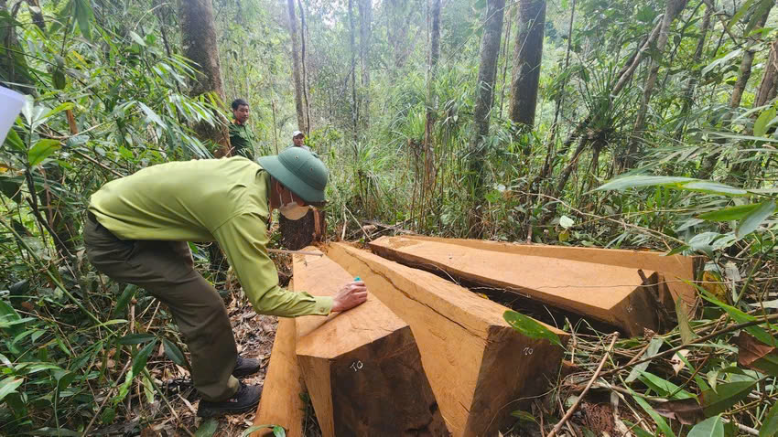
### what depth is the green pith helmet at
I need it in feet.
It's 5.0 ft away.

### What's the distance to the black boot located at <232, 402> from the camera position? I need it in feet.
Depth: 5.6 ft.

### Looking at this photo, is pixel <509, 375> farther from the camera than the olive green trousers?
No.

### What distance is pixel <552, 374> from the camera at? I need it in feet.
Close to 4.1 ft.

